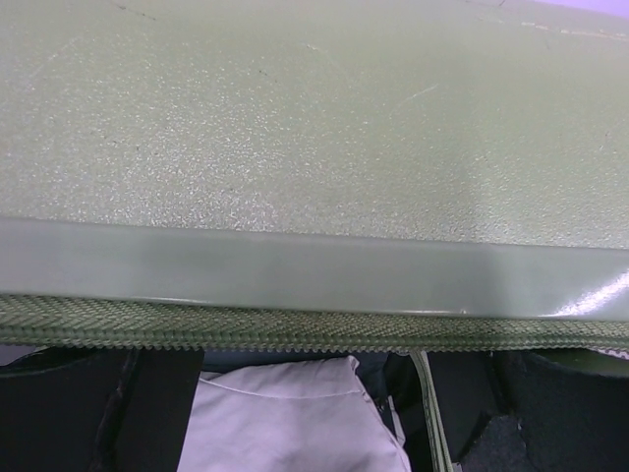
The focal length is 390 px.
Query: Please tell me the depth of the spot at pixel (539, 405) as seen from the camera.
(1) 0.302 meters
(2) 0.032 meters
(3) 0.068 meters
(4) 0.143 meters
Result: (3)
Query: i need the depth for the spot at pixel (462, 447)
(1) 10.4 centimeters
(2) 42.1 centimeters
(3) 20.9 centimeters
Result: (1)
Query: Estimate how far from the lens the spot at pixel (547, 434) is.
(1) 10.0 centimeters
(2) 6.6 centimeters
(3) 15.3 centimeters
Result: (2)
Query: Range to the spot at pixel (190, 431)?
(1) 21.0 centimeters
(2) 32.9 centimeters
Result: (2)
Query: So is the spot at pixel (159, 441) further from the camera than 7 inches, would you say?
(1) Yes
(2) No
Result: (2)
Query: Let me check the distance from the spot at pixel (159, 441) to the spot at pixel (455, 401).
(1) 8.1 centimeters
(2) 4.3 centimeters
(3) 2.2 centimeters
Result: (1)
